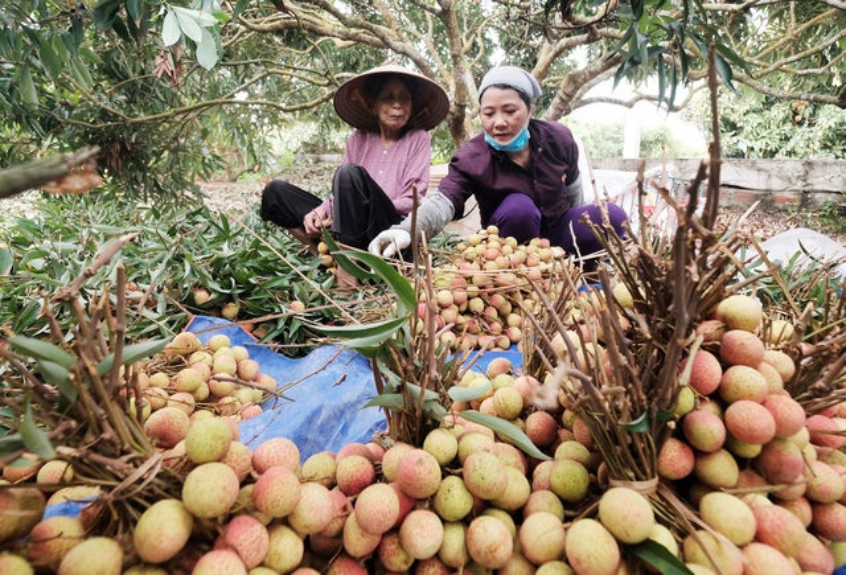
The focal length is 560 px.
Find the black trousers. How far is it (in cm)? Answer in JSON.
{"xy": [346, 209], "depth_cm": 177.1}
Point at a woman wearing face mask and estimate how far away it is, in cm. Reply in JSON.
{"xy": [512, 175], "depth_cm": 186.9}
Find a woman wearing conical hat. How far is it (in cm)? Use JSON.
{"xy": [369, 160], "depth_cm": 210.3}
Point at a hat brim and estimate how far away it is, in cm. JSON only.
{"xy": [361, 105], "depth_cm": 207.4}
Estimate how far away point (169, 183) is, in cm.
251.3
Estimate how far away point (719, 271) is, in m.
0.681
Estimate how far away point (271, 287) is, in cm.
147.4
